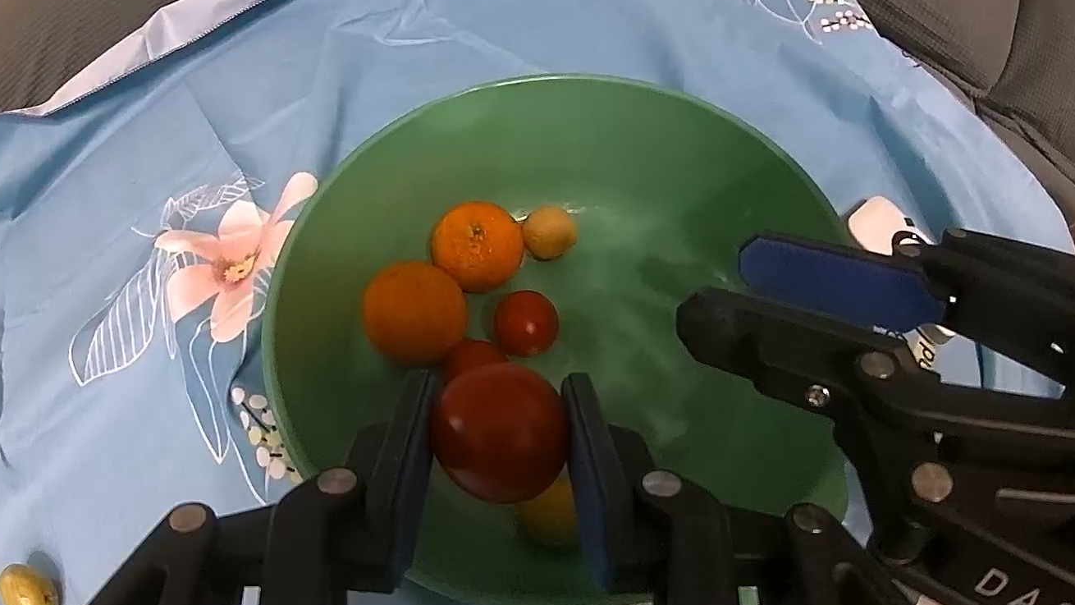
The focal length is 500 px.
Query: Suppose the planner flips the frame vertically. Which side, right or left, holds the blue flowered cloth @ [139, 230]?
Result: left
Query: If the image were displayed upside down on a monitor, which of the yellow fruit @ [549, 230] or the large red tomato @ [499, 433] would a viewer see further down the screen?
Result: the yellow fruit
